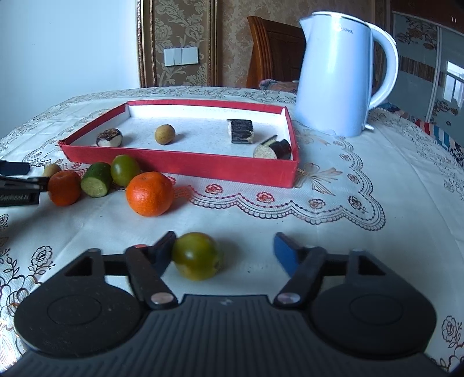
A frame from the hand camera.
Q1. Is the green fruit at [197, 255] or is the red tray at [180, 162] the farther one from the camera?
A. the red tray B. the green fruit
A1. A. the red tray

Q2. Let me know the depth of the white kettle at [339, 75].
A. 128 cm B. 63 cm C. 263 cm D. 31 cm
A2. D. 31 cm

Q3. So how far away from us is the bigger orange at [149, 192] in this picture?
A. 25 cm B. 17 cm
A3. B. 17 cm

